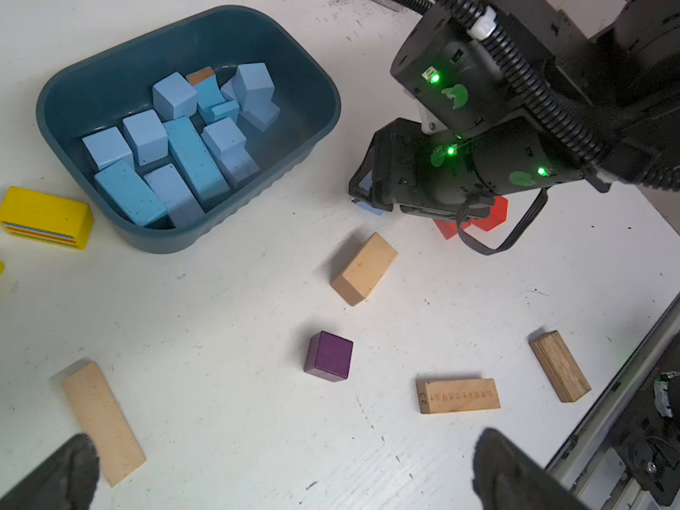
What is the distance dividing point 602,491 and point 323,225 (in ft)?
1.150

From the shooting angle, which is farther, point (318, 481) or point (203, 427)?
point (318, 481)

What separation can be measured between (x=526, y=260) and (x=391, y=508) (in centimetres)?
29.6

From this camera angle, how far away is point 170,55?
13.48 inches

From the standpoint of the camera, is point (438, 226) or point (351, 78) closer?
point (438, 226)

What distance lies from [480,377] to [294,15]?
456 mm

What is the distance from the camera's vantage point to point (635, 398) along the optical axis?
45.7 centimetres

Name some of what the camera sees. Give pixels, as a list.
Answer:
- dark teal bin (161, 239)

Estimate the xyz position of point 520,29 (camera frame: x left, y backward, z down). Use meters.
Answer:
(-0.082, -0.185, -0.099)

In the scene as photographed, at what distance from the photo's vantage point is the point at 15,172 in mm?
287

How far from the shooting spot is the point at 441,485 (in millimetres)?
344

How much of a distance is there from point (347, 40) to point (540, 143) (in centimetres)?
37.0

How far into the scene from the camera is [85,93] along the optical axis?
29.2 cm

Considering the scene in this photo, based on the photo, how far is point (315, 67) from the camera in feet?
1.229

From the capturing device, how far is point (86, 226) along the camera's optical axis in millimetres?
281

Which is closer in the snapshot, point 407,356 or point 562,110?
point 562,110

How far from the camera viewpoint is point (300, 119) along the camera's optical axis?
419 millimetres

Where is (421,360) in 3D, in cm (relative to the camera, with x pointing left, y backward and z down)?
(-7.3, -37.7, 9.1)
